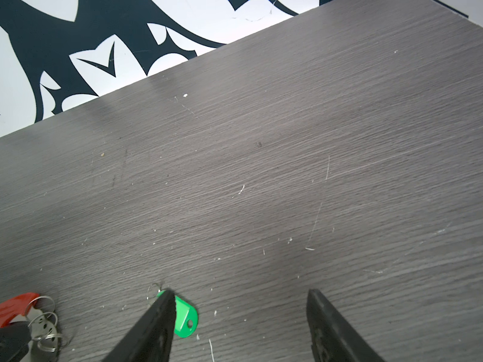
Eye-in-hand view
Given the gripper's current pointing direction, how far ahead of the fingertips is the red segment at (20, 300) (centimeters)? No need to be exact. Approximately 9 centimeters.
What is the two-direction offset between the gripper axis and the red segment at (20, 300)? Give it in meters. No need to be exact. You'd move 0.25 meters to the left and 0.12 meters down.
